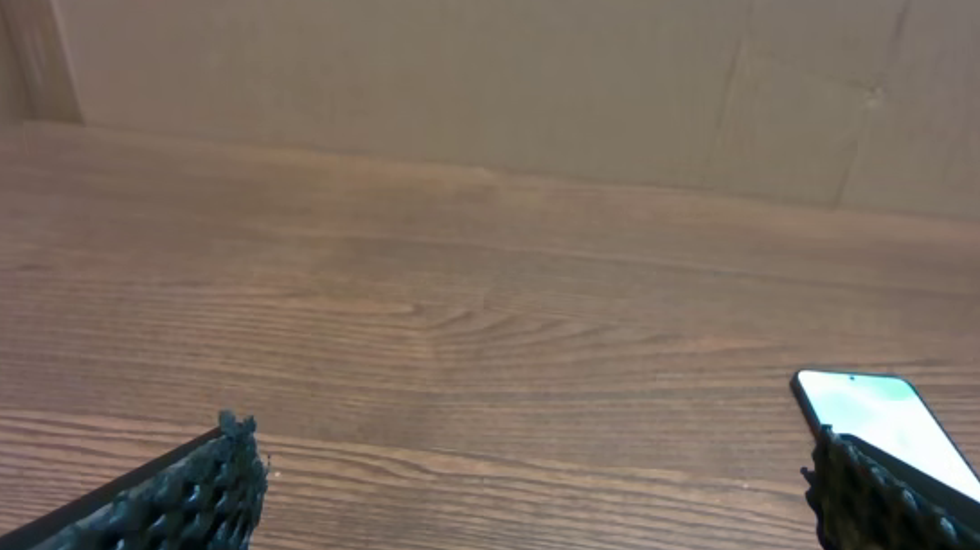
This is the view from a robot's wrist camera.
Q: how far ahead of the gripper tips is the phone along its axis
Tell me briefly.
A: The phone lies ahead of the gripper tips, along the gripper axis, by 7.9 inches.
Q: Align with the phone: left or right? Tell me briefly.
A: The phone lies to the gripper's right.
